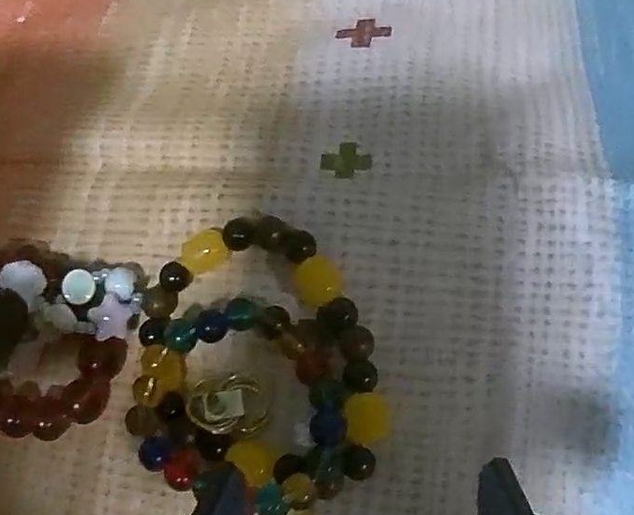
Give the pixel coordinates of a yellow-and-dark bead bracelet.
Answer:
(316,279)

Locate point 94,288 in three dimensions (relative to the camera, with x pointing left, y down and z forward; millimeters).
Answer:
(69, 8, 170)

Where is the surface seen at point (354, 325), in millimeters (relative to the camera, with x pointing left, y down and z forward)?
(-10, 19, 160)

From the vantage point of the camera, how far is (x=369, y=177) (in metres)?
0.18

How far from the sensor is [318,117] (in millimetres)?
191

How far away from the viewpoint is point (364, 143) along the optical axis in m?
0.18

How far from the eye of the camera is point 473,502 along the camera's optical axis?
0.14 m

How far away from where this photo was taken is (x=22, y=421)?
6.32 inches

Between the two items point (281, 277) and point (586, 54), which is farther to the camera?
point (586, 54)

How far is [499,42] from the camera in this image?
0.20 m

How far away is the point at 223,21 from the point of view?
217 mm

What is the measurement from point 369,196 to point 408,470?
0.08 m

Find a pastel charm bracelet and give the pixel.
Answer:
[73,289]

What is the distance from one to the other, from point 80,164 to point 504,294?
151 millimetres

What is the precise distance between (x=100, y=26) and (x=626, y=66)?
0.703 ft

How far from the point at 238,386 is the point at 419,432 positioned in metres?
0.05

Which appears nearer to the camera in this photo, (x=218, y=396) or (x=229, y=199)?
(x=218, y=396)

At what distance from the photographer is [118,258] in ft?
0.59

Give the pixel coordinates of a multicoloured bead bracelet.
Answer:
(224, 320)

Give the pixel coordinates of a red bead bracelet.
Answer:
[37,415]

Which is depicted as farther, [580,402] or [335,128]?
[335,128]
